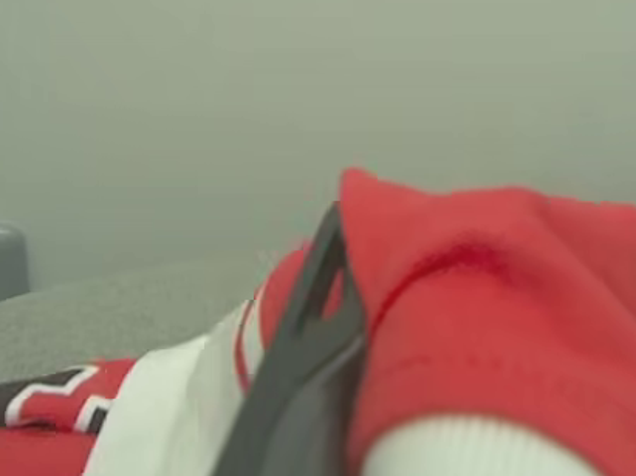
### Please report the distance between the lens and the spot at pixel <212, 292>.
393 millimeters

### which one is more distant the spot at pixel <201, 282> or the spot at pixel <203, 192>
the spot at pixel <203, 192>

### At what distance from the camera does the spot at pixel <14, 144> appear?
597 millimeters

